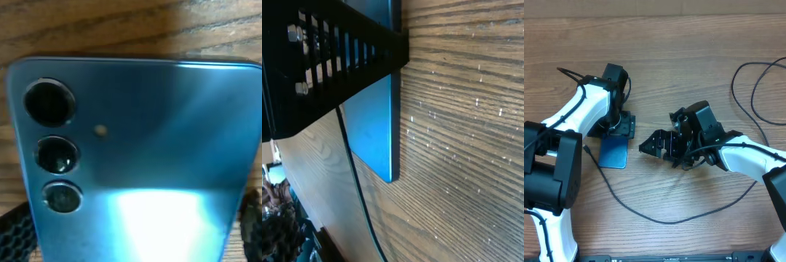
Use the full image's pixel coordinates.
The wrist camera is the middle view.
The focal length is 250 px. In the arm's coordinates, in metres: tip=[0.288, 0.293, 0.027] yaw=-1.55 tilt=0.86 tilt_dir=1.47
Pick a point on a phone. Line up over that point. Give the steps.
Phone: pixel (377, 129)
Spot straight below the gripper: (486, 188)
Error right in the image ≈ -0.095 m
Error up in the image ≈ 0.009 m
Image right, in the arm's axes = (cos(yaw), sin(yaw)) = (cos(-1.55), sin(-1.55)) = (0.021, -1.000)
Image up, in the arm's axes = (-sin(yaw), cos(yaw)) = (1.000, 0.021)
Move = error right · image right + error up · image up = -0.095 · (0.021, -1.000) + 0.009 · (1.000, 0.021) = (0.007, 0.095) m
Target = tip + move = (0.288, 0.293) + (0.007, 0.095) = (0.295, 0.388) m
Distance to move = √(0.007² + 0.095²) = 0.095 m
Lined up to begin with (within 0.02 m)? 0.095 ≥ 0.02, so no
